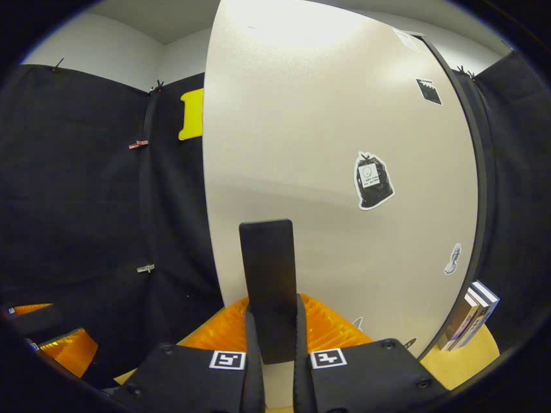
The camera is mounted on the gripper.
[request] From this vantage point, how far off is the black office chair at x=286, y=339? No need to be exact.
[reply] Not found.
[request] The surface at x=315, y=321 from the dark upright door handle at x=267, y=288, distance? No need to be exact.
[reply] 0.04 m.
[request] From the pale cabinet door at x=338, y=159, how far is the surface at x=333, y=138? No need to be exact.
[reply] 0.02 m.
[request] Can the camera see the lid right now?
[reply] No.
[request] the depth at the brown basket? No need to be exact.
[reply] Not in view.
